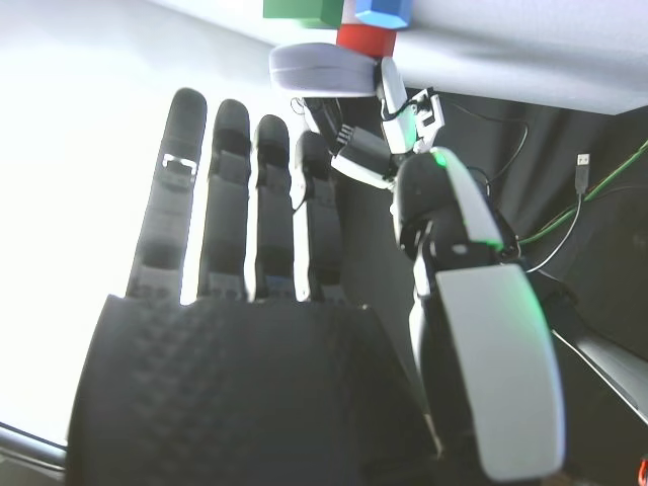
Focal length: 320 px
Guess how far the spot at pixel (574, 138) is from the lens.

Around 30 in

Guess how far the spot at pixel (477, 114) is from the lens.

Around 31 in

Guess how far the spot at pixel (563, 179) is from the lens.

Around 31 in

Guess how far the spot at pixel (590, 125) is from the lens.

Around 29 in

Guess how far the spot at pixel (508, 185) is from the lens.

Around 32 in

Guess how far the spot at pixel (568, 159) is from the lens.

Around 30 in

